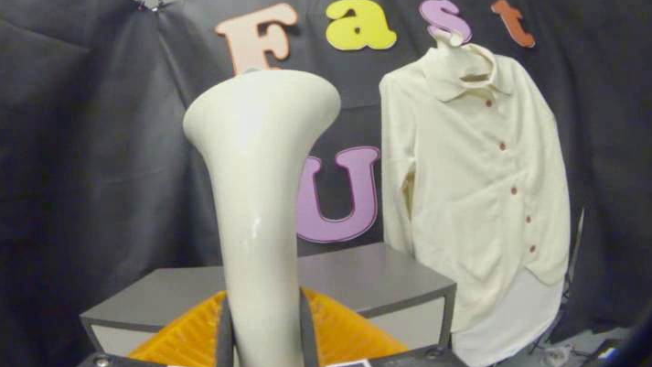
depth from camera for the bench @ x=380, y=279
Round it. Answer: About 0.43 meters
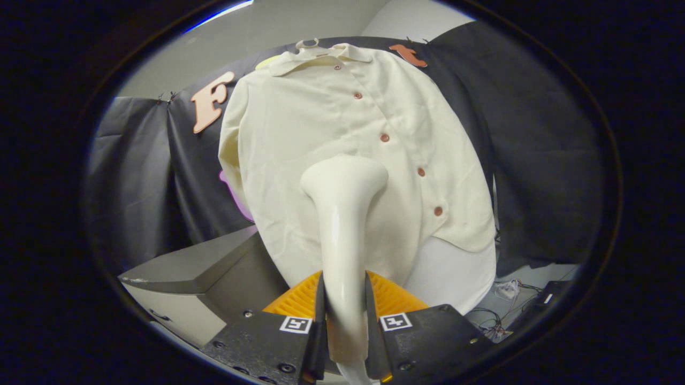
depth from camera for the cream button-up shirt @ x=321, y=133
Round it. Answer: About 0.25 meters
